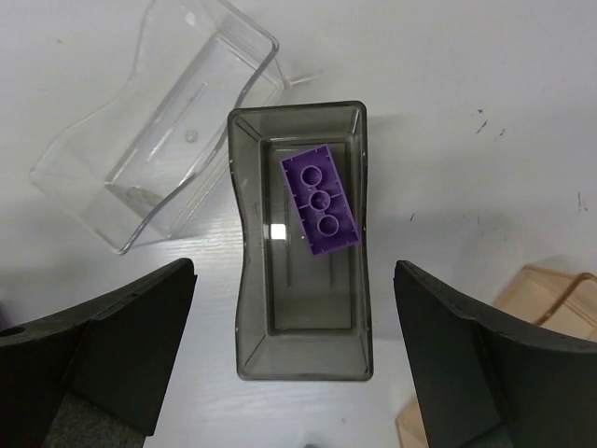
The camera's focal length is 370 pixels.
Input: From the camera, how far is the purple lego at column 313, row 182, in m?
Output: 0.229 meters from the camera.
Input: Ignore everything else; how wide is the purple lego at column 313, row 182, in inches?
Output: My estimate is 1.2 inches.
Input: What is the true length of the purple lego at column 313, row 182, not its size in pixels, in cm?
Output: around 6.3 centimeters
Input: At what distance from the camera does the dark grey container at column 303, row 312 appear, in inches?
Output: Its depth is about 10.8 inches.
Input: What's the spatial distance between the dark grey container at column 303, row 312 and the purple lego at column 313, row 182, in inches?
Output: I get 4.1 inches.
